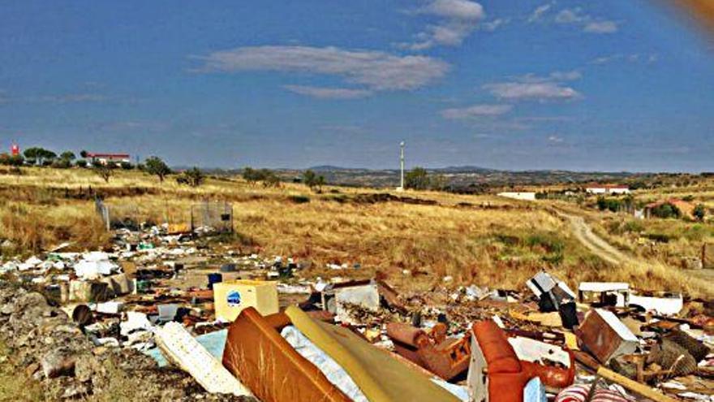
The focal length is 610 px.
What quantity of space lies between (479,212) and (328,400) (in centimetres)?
3973

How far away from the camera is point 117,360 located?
189 inches

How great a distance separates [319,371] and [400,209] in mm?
36688

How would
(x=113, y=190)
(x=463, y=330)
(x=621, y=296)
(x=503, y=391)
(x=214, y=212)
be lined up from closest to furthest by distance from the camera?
1. (x=503, y=391)
2. (x=463, y=330)
3. (x=621, y=296)
4. (x=214, y=212)
5. (x=113, y=190)

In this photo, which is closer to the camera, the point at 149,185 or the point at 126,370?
the point at 126,370

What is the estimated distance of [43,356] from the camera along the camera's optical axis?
17.9 feet

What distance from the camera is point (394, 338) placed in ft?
22.6

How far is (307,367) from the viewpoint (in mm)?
3689

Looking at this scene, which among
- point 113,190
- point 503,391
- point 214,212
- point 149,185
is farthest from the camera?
point 149,185

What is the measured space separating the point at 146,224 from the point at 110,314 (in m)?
14.4

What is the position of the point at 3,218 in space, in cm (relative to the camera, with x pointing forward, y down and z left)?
(1902, 56, 1100)

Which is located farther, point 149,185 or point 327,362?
point 149,185

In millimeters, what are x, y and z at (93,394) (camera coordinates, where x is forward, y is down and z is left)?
(4746, 1500, 2046)

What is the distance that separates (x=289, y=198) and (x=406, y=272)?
27.1 meters

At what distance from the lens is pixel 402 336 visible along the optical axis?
6.76m

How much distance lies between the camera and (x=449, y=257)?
16797 mm

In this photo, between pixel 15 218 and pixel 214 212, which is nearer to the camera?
pixel 15 218

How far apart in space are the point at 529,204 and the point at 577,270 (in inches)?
1647

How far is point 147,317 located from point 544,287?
6365 millimetres

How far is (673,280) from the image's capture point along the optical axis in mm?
13562

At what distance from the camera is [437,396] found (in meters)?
4.50

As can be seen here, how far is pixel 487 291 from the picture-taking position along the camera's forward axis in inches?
472

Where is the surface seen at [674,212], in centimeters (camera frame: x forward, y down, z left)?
(4466, 83, -2322)
